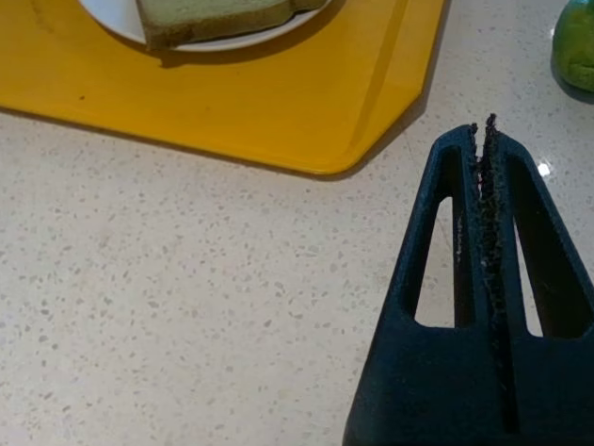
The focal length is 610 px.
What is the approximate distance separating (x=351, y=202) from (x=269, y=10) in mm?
152

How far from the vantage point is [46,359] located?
0.353 meters

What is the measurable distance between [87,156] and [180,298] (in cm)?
12.0

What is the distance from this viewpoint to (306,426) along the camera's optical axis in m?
0.320

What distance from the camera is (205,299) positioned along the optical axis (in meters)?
0.359

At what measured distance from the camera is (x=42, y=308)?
1.202ft

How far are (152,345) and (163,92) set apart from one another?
175mm

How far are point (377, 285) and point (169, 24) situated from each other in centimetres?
22.2

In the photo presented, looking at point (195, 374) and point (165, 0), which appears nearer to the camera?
point (195, 374)

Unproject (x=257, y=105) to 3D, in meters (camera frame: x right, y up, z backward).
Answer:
(-0.026, 0.080, -0.422)

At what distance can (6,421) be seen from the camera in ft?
1.113

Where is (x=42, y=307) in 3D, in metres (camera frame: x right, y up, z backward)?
(-0.135, -0.045, -0.366)

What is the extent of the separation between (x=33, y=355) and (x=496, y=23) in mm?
370

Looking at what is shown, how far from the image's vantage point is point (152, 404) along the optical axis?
0.335 m

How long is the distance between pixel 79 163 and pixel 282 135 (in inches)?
4.99

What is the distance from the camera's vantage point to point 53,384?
346mm

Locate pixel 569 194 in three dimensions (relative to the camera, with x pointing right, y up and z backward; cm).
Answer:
(17.2, 1.7, -36.1)

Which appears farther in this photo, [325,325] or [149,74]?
[149,74]

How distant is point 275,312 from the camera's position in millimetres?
351

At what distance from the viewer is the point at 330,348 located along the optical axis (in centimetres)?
33.8

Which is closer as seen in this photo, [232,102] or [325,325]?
[325,325]
